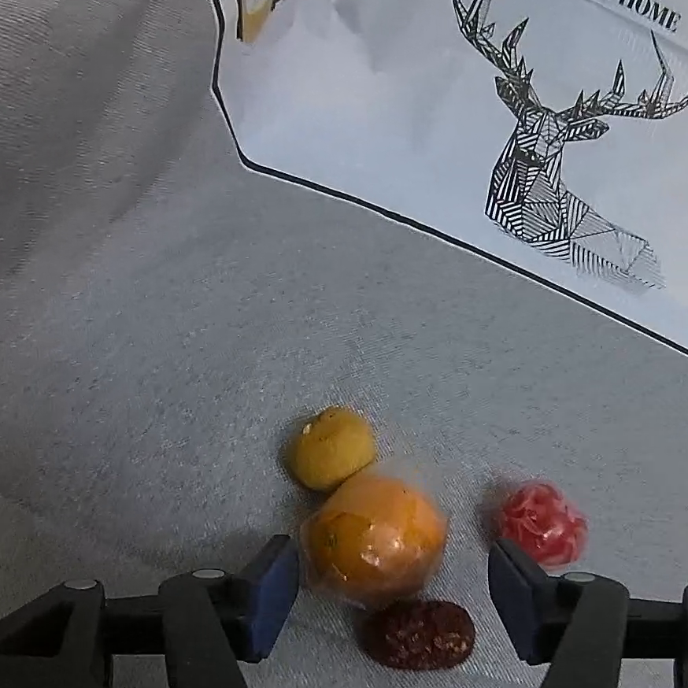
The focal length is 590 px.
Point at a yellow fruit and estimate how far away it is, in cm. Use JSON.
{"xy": [333, 447], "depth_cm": 18.2}
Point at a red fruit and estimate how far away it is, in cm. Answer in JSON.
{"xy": [538, 519], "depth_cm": 19.2}
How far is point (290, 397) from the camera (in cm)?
21.3
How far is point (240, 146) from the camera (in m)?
0.276
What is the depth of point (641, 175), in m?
0.349
